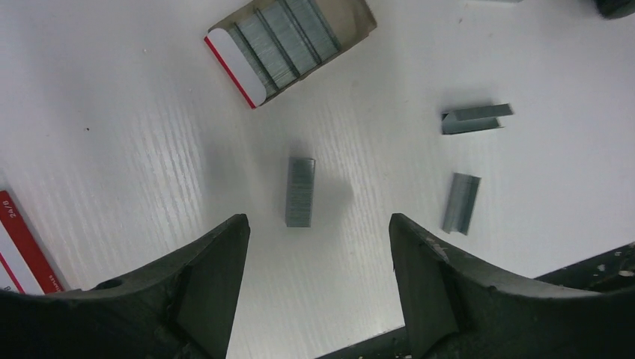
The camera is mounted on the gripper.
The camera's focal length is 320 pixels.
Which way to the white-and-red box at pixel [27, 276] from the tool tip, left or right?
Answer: left
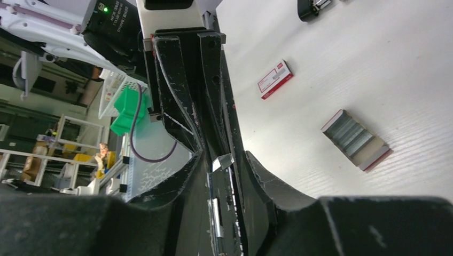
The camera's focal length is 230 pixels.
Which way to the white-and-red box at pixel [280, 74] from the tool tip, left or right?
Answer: right
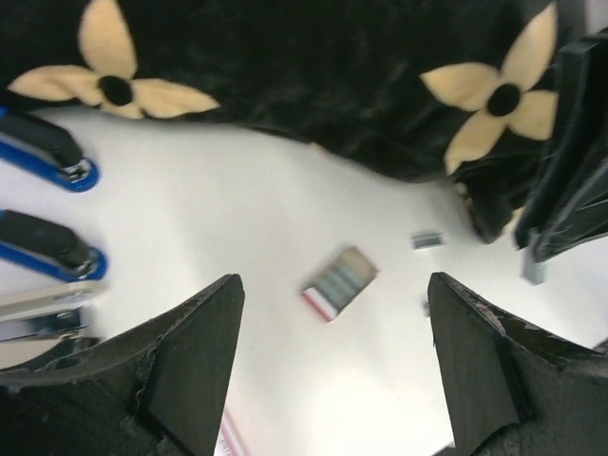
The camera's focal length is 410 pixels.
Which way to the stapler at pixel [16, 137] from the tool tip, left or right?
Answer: left
